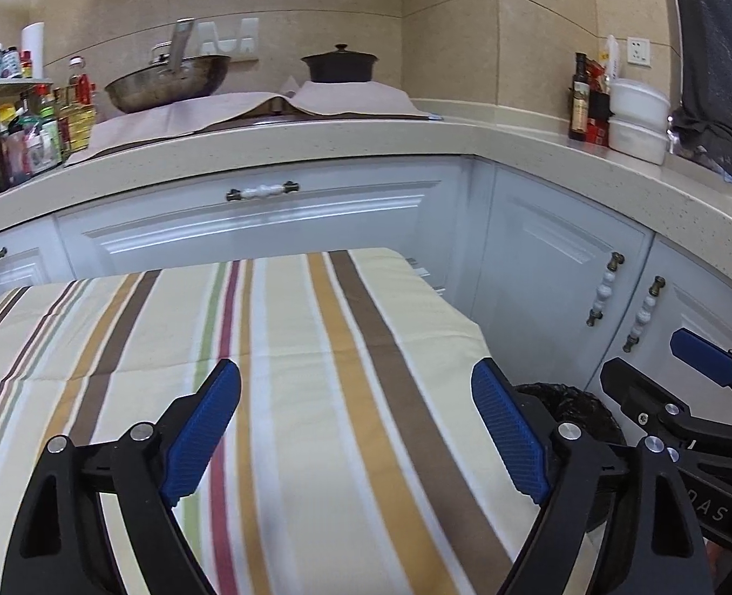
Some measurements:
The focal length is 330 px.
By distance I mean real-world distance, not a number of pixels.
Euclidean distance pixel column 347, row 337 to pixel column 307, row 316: 0.056 metres.
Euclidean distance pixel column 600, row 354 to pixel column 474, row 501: 0.382 metres.
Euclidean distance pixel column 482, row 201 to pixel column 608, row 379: 0.577 metres.
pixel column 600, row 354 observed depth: 0.423 metres.
